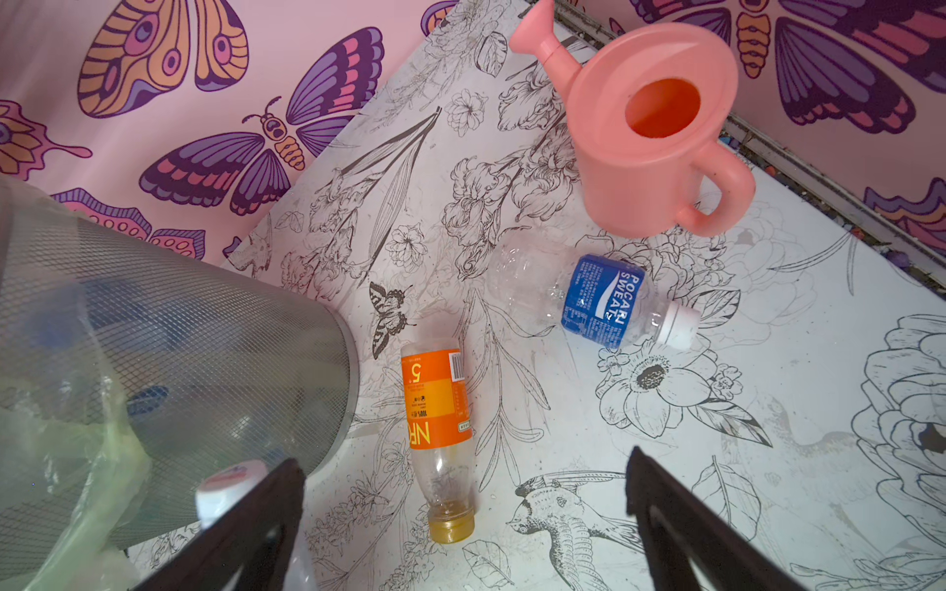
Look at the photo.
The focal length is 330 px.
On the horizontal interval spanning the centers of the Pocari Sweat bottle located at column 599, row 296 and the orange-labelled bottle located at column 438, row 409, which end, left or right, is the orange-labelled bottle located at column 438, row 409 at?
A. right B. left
B
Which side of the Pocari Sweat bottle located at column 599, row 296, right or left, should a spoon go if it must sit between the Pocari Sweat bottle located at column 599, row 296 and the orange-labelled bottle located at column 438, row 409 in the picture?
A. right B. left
B
